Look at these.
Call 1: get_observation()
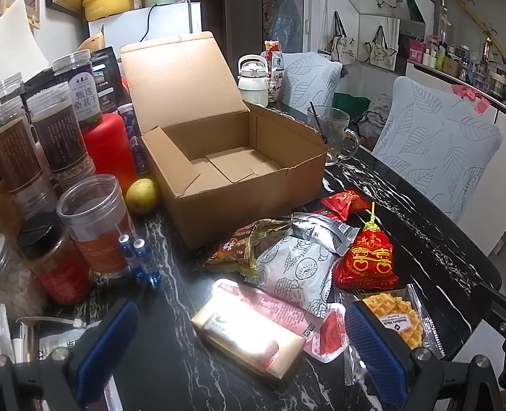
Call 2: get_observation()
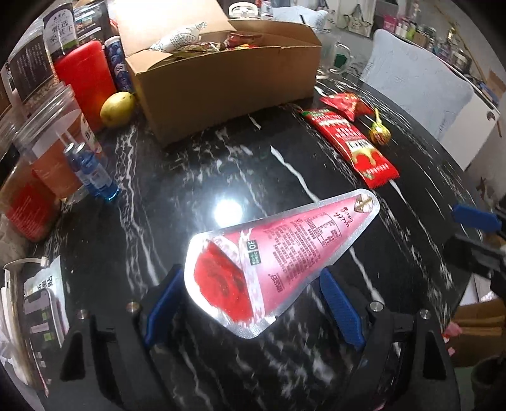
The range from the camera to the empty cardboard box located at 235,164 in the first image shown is 50 cm.
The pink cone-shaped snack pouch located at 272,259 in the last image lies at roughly 11 cm from the camera.
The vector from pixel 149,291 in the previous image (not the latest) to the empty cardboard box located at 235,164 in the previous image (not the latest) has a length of 31 cm.
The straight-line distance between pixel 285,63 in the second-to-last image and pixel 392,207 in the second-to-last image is 83 cm.
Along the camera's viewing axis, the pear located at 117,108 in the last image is 18 cm out.
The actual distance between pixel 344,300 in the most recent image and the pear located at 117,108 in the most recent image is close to 30 cm.
